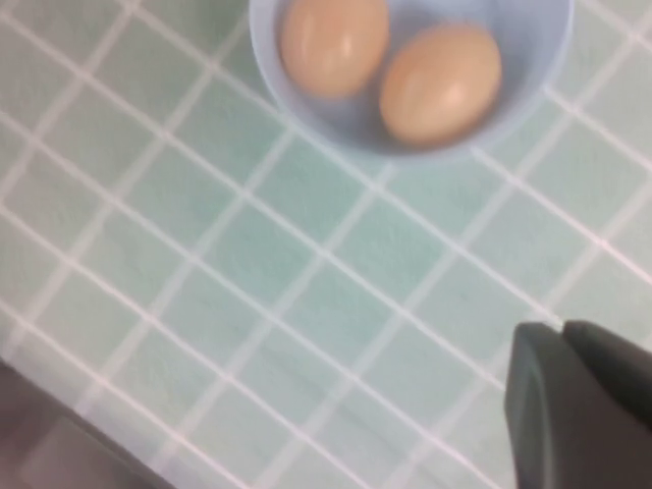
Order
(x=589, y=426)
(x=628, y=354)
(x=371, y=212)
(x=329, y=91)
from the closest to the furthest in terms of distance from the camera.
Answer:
(x=589, y=426) → (x=628, y=354) → (x=329, y=91) → (x=371, y=212)

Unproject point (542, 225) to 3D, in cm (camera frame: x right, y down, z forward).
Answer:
(10.2, -1.2, 28.0)

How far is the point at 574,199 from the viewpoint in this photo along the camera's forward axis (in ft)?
0.910

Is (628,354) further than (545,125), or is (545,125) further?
(545,125)

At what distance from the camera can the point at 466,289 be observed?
285mm

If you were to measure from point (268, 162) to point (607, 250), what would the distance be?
0.159m

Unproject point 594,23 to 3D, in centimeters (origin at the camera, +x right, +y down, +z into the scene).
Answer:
(12.0, -9.9, 26.9)

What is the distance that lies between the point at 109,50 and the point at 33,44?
3.8cm

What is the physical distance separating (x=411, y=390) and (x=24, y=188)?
210 mm

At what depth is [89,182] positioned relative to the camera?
299 millimetres

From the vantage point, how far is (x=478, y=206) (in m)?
0.282

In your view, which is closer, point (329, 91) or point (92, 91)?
point (329, 91)

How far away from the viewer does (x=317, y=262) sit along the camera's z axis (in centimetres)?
29.1

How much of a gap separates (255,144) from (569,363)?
0.217 m

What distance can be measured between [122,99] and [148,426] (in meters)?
0.160

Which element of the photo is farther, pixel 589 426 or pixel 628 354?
pixel 628 354

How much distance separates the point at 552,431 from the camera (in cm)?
7.8

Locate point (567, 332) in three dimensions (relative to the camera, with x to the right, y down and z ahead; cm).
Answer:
(4.4, 1.4, 10.9)

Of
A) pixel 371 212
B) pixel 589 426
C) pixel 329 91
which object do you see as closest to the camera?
pixel 589 426

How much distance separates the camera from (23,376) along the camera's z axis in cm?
31.1

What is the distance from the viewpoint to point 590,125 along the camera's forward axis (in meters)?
0.274

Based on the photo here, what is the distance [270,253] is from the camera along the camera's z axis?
0.293 meters

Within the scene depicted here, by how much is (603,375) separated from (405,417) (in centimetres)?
21.1
